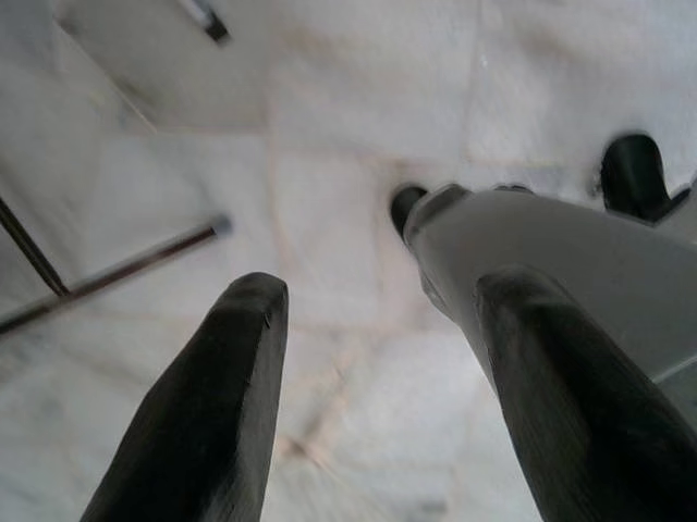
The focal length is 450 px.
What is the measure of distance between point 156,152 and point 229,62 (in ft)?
0.56

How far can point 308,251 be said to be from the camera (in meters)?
0.66

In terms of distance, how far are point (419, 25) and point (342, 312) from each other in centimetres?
41.0

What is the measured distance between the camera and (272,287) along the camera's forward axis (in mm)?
92

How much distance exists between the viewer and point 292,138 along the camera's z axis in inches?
24.40

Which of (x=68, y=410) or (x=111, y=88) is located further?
(x=68, y=410)

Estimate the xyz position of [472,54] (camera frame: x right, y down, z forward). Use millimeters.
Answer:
(152, -265, 571)

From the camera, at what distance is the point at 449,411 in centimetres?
69.3

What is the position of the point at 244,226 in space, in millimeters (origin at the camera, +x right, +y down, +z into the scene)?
(-163, -49, 658)

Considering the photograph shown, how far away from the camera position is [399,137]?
1.983 ft

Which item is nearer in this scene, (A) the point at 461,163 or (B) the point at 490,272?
(B) the point at 490,272

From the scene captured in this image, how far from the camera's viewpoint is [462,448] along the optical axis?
706 mm

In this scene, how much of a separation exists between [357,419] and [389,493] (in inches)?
5.86

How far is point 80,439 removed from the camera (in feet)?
2.76

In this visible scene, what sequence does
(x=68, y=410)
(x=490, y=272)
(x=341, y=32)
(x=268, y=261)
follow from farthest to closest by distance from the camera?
(x=68, y=410) > (x=268, y=261) > (x=341, y=32) > (x=490, y=272)

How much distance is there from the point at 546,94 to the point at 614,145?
112 mm

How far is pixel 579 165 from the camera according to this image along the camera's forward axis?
1.931ft

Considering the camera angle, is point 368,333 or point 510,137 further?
point 368,333

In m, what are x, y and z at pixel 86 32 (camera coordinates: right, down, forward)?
(-0.375, -0.319, 0.615)

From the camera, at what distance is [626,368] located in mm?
64

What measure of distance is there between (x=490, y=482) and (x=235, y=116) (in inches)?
27.13

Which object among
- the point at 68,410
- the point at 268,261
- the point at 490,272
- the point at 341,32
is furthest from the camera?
the point at 68,410

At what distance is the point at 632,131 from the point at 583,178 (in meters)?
0.08
